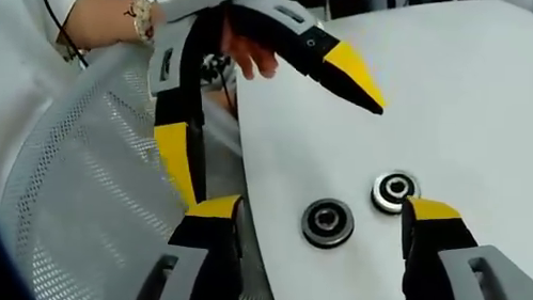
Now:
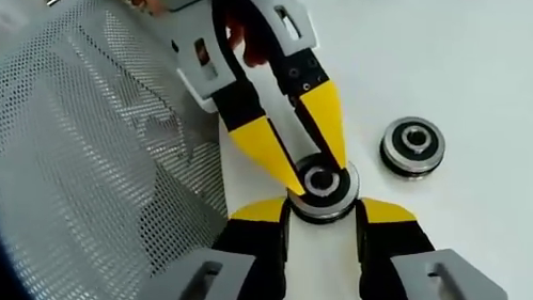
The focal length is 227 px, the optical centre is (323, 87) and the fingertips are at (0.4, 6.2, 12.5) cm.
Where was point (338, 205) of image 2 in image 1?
[339, 235]
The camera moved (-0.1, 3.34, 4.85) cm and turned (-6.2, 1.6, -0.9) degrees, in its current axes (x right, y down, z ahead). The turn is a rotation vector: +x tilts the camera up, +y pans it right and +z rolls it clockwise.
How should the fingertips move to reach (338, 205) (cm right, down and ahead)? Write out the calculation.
In image 1: (339, 235)
Lens distortion: too large to triangulate
Depth by eye ≈ 10.9 cm
Right of the camera ≈ 0.8 cm
Down from the camera ≈ 6.3 cm
From the fingertips = (right, down, depth) − fingertips = (0.8, 6.3, 10.9) − (0.4, 6.2, 12.5) = (0.4, 0.1, -1.6) cm
Would the fingertips close on that exact spot? yes
